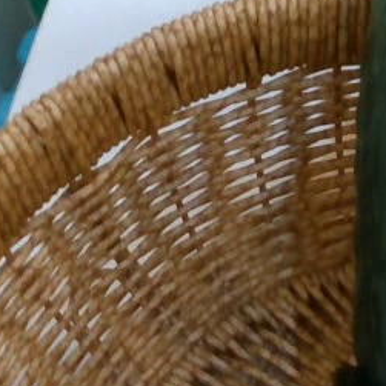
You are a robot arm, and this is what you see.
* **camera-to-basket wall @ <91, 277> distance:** 9.7 inches
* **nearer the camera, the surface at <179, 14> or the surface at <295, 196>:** The surface at <295, 196>
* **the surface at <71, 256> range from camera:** 9.5 inches
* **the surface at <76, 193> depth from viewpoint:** 9.3 inches
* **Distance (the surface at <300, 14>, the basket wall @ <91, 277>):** 3.4 inches
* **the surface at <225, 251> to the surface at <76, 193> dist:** 1.9 inches
